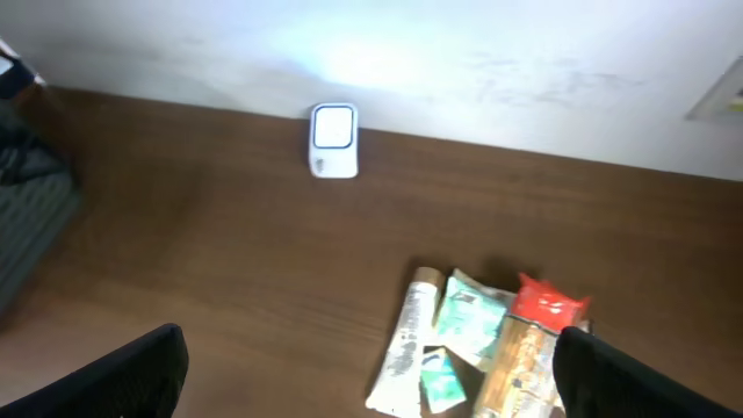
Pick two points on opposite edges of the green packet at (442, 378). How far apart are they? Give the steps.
True size: about 4.7 cm
Edge pixels: (424, 386), (455, 374)
Size in the image = sqrt((455 - 424)^2 + (386 - 374)^2) = 33 px
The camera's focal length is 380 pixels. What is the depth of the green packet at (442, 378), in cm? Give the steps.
Distance from the camera = focal length * true size / size in the image = 380 * 4.7 / 33 = 54.1 cm
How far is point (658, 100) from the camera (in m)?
0.595
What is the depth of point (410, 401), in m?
0.506
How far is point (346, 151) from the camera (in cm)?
70.1
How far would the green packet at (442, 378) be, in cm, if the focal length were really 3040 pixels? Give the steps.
Distance from the camera = focal length * true size / size in the image = 3040 * 4.7 / 33 = 433.0 cm
